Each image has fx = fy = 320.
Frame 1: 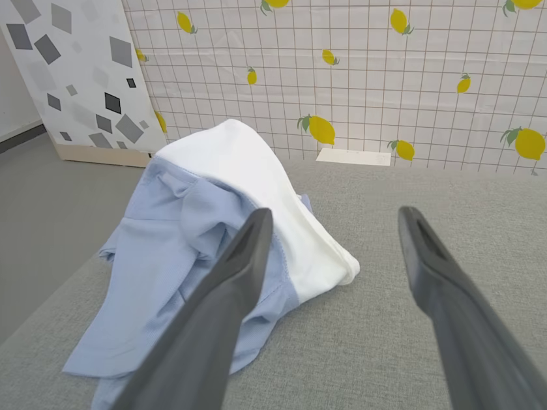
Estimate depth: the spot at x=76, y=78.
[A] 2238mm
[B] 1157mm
[B] 1157mm

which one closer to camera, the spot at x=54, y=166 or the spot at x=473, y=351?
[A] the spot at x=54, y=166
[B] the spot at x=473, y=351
[B] the spot at x=473, y=351

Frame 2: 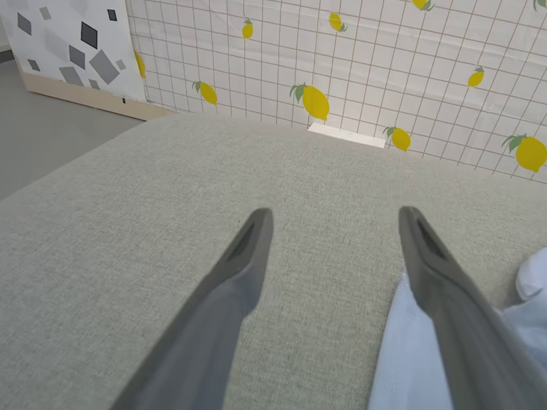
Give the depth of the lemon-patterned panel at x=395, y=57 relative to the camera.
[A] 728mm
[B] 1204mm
[A] 728mm

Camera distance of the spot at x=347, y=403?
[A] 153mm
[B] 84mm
[A] 153mm

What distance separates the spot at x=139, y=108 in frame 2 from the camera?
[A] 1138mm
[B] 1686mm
[A] 1138mm

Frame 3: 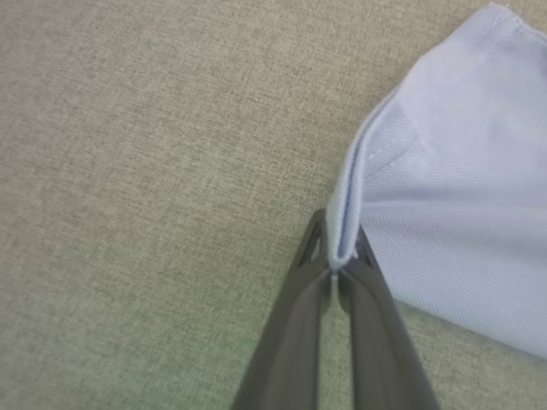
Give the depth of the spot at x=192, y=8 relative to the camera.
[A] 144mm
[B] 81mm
[A] 144mm

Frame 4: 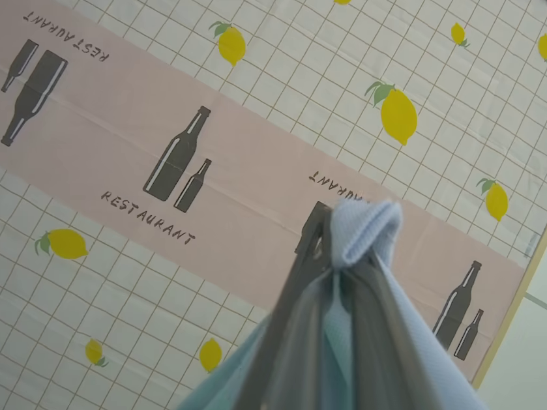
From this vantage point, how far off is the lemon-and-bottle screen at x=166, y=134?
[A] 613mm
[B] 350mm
[A] 613mm

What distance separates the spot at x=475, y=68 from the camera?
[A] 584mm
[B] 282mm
[A] 584mm

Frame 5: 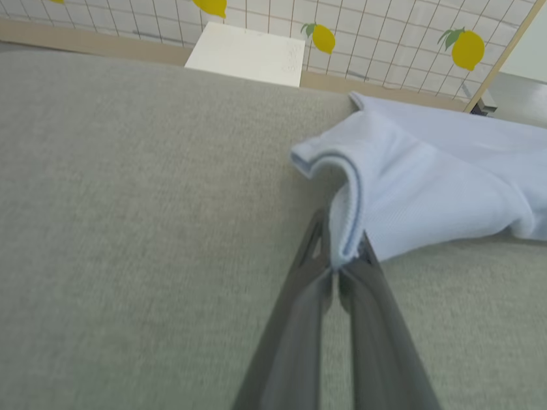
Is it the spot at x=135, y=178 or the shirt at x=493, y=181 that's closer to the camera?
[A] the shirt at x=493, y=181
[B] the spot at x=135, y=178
[A] the shirt at x=493, y=181

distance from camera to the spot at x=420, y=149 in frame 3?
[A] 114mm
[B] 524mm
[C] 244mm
[A] 114mm

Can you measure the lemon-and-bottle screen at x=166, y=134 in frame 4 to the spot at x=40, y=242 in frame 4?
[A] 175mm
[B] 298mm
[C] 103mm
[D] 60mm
[B] 298mm

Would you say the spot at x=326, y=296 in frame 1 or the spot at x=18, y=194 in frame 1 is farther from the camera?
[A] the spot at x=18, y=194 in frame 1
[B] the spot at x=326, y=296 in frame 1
[A] the spot at x=18, y=194 in frame 1

